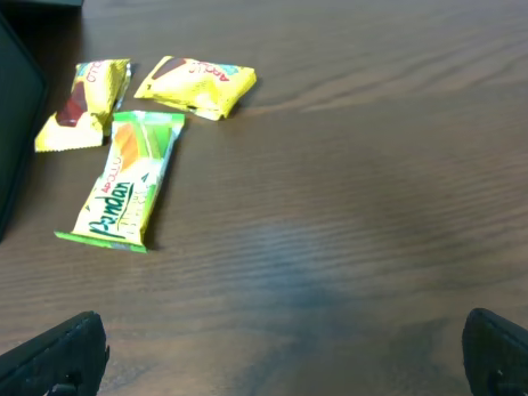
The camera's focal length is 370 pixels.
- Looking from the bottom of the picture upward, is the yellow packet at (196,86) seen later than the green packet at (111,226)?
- yes
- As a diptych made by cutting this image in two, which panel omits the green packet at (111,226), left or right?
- right
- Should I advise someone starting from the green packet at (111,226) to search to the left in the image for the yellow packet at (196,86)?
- no
